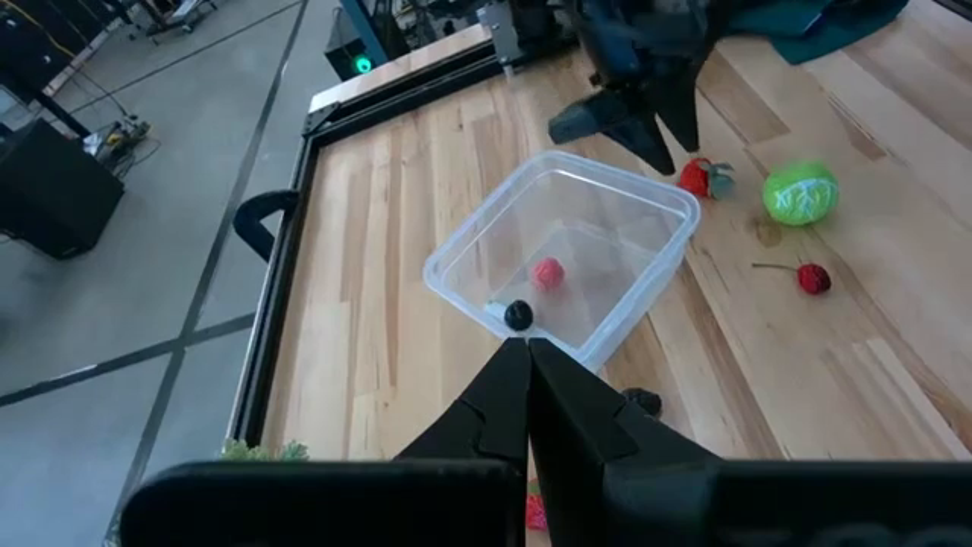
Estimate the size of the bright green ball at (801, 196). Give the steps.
Physical size ≈ 4.5 cm
Edges: (791, 165), (810, 222)
Size in pixels = √((810 − 791)² + (222 − 165)²) = 60 px
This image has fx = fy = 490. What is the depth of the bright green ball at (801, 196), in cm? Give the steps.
Depth = focal length × physical size / size in pixels = 490 × 4.5 / 60 = 36.8 cm
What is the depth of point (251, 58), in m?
3.850
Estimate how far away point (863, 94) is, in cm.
43.6
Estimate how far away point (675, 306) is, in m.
0.377
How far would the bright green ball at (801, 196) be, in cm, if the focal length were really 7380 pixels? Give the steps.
Depth = focal length × physical size / size in pixels = 7380 × 4.5 / 60 = 553.5 cm
